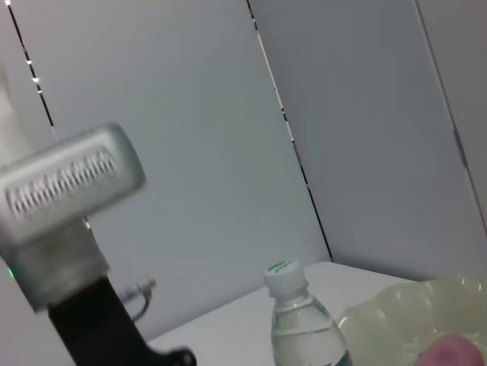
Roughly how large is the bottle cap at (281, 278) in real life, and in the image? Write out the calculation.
Physical size: about 3.1 cm
Opposite edges: (265, 284), (303, 271)
Size in the image = sqrt((303 - 265)^2 + (284 - 271)^2) = 40 px
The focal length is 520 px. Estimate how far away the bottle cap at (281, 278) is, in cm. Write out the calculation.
Distance = focal length * physical size / size in the image = 520 * 3.1 / 40 = 40.3 cm
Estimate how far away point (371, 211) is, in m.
0.835
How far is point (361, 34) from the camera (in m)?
0.711
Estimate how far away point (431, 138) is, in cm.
65.5
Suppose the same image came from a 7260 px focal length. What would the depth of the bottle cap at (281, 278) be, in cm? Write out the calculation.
Distance = focal length * physical size / size in the image = 7260 * 3.1 / 40 = 562.6 cm
